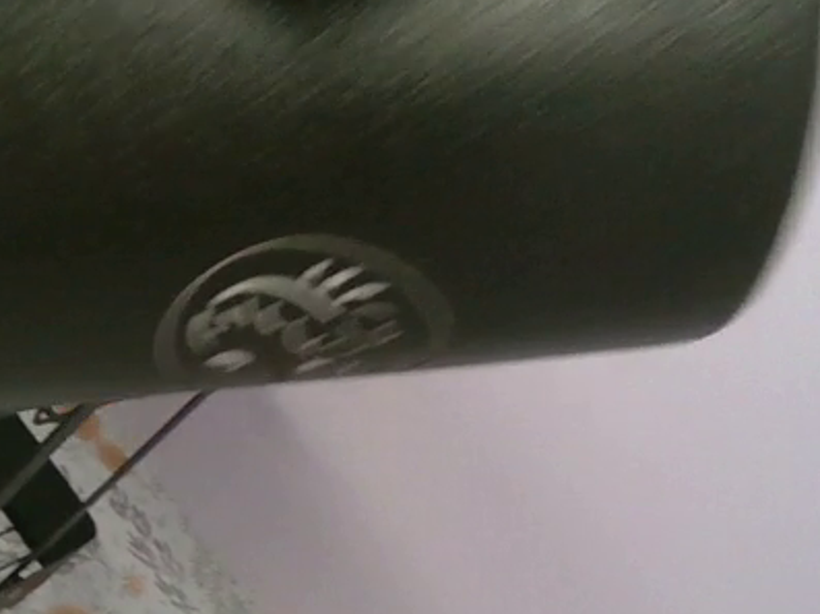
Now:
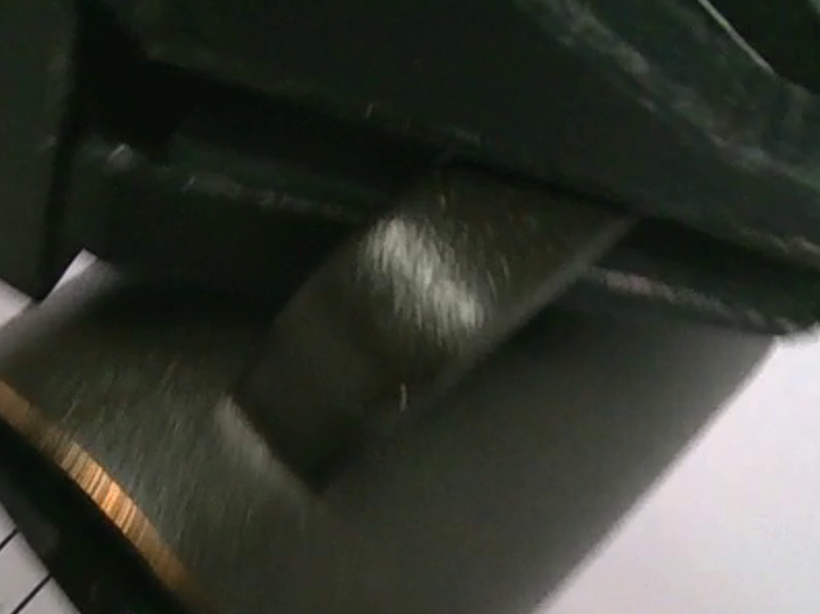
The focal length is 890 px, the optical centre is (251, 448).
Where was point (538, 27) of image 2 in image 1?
out of view
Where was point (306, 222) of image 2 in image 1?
moved
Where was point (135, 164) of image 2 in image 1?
moved
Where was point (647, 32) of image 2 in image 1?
out of view
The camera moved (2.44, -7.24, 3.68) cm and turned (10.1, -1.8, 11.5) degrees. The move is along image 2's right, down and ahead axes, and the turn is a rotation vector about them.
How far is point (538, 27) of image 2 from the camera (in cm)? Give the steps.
Match in image 1: out of view, so can't triangulate
Estimated depth ~ 6.1 cm
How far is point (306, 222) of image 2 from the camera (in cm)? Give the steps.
Match in image 1: it moved, so can't triangulate
Estimated depth ~ 8.2 cm
